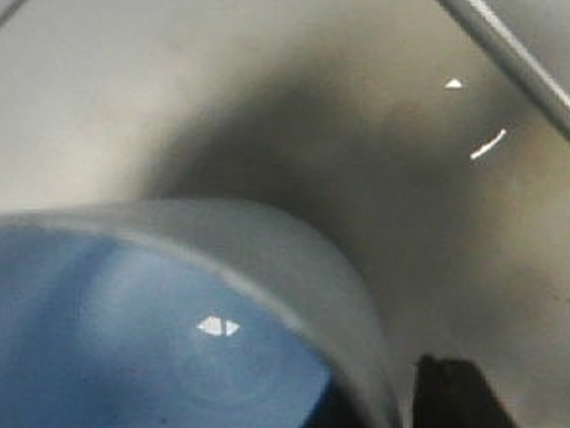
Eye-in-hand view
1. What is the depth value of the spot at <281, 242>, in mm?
169 millimetres
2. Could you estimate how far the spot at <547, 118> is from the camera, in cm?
17 centimetres
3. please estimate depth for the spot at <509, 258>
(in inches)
7 inches
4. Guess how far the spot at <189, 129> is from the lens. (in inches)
7 inches
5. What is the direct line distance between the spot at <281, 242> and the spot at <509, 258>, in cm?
4 centimetres
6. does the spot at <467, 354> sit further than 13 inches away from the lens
nope
